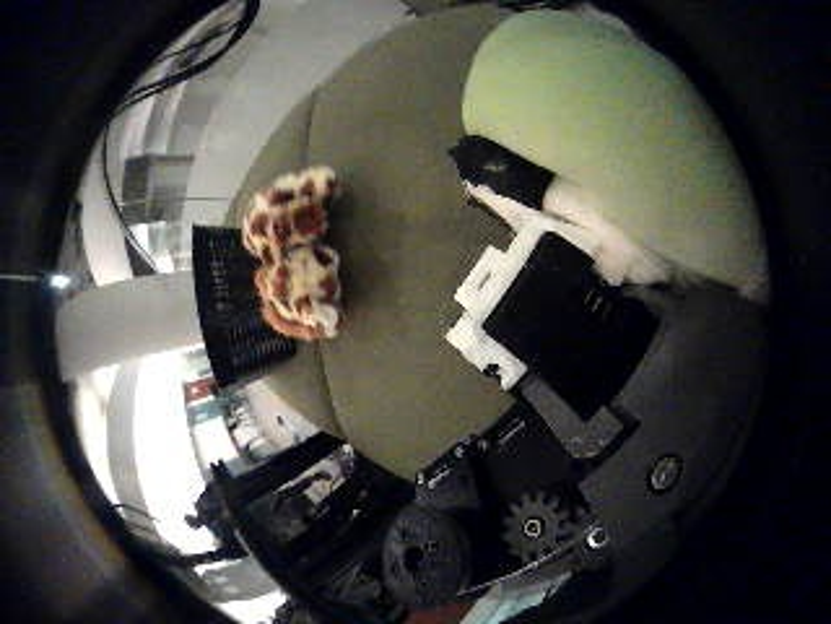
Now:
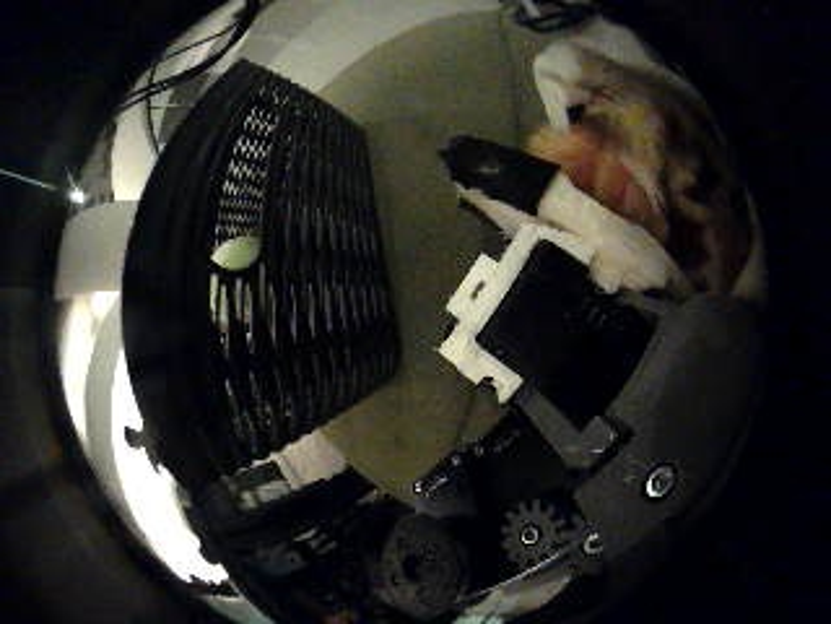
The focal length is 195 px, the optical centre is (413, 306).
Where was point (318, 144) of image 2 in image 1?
[240, 261]
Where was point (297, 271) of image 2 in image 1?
[243, 313]
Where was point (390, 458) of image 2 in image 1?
[313, 399]
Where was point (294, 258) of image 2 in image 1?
[242, 310]
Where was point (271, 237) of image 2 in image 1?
[234, 306]
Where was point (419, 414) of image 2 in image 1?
[308, 364]
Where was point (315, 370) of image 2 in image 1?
[253, 342]
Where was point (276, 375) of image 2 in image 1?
[241, 343]
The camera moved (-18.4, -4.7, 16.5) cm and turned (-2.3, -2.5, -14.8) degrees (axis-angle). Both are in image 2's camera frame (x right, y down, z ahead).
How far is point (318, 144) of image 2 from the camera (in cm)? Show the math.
In image 1: (240, 261)
Lens distortion: too large to triangulate
Depth ~ 9.7 cm
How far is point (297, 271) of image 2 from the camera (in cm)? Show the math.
In image 1: (243, 313)
Lens distortion: too large to triangulate
Depth ~ 8.0 cm
